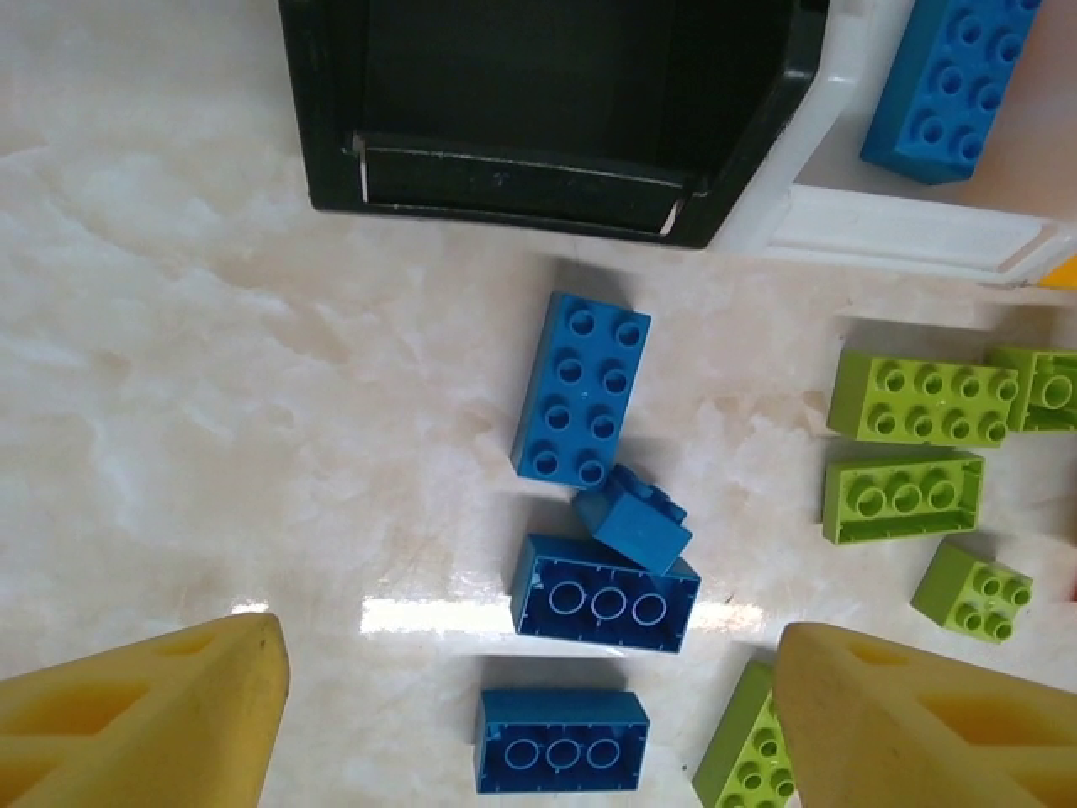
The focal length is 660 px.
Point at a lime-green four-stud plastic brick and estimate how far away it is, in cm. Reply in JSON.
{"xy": [973, 596], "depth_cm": 26.9}
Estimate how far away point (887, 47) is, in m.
0.228
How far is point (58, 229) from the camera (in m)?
0.205
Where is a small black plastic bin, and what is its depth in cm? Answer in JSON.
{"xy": [623, 118], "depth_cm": 22.3}
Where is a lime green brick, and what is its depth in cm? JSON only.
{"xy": [892, 399], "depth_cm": 24.3}
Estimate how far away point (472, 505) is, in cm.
24.6
